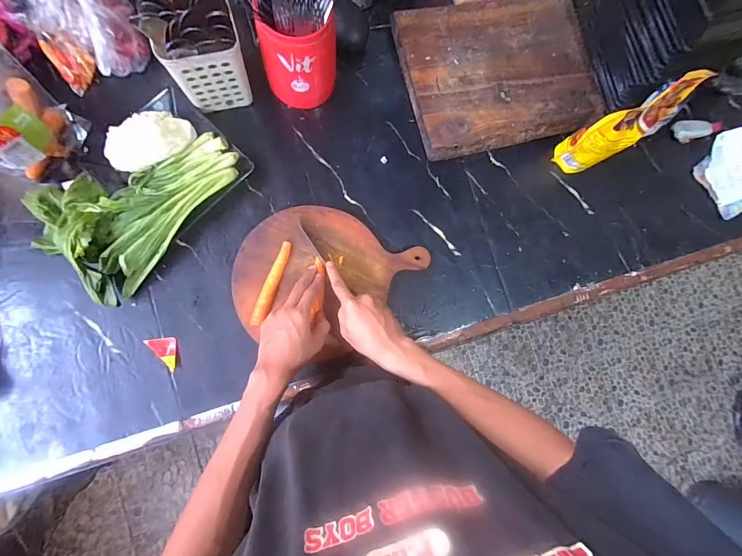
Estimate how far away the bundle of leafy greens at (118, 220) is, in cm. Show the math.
Edge pixels: (32, 244), (237, 177)
True size: about 33.3 cm
Size in the image = sqrt((237 - 32)^2 + (244 - 177)^2) = 216 px
Focal length: about 340 px
Distance = focal length * true size / size in the image = 340 * 33.3 / 216 = 52.4 cm
